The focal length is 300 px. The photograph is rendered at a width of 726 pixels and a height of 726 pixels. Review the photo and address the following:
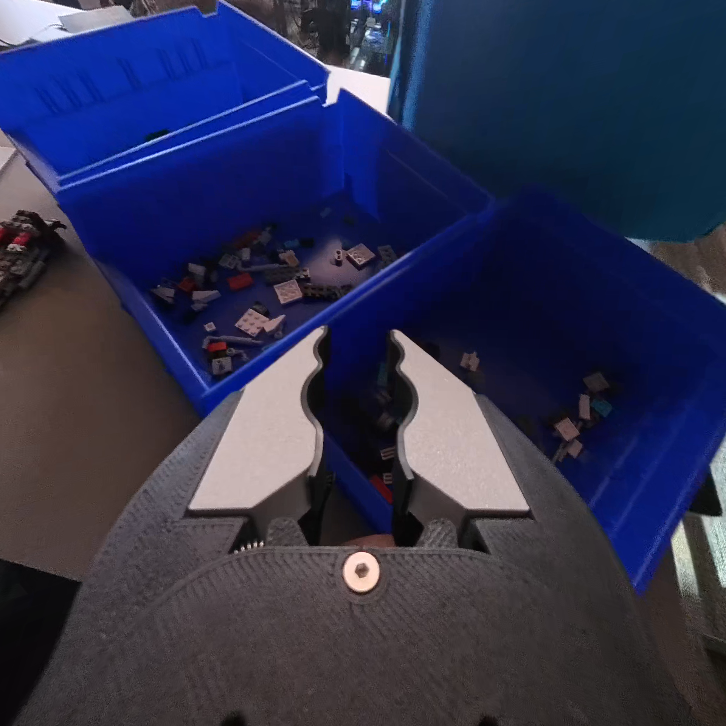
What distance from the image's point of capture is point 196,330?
298mm

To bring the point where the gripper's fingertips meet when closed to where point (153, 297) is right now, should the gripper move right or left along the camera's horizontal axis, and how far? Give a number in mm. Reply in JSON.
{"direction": "left", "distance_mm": 206}

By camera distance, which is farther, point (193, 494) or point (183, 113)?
point (183, 113)

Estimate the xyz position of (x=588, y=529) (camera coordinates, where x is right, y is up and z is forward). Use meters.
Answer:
(0.046, -0.034, 0.062)

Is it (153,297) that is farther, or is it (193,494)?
(153,297)

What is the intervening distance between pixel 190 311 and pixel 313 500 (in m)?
0.29

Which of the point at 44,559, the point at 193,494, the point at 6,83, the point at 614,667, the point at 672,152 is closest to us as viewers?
the point at 614,667

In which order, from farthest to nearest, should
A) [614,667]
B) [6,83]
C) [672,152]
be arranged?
[6,83] > [672,152] > [614,667]

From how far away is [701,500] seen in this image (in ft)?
2.61

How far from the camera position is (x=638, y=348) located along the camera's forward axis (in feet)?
0.93

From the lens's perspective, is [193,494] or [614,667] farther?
[193,494]

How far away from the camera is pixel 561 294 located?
307 millimetres

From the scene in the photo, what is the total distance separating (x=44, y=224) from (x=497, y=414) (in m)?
0.46

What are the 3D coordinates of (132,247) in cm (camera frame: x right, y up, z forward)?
(-21.3, 10.7, 28.1)

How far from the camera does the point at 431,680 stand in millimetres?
40

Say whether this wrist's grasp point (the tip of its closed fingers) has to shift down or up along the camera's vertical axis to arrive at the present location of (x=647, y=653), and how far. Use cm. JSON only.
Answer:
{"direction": "down", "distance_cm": 5.9}

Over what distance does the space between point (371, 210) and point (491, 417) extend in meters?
0.36

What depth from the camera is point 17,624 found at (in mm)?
271

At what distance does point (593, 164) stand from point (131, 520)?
413 millimetres

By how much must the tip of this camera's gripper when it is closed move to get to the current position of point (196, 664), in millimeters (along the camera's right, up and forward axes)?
(-21, -55, -112)

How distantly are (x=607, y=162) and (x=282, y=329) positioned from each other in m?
0.35

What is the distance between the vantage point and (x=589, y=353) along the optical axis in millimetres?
318

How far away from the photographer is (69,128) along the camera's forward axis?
356 millimetres

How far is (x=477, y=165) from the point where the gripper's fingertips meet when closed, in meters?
0.26

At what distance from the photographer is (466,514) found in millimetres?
64

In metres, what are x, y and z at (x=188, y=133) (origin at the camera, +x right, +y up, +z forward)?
(-0.154, 0.202, 0.268)

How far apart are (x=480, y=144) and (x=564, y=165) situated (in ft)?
0.28
